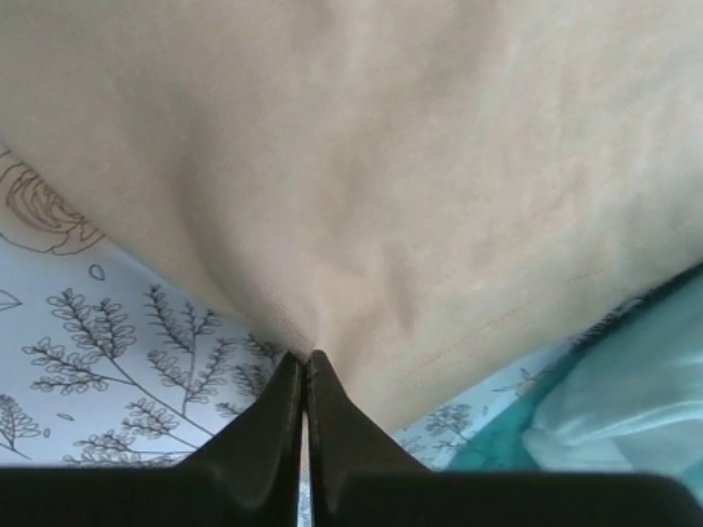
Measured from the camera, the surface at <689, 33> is 14.2 cm away.
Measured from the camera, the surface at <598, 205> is 16.7 cm away.
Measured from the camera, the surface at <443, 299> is 17.0 cm away.
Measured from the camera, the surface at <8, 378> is 14.1 cm away.
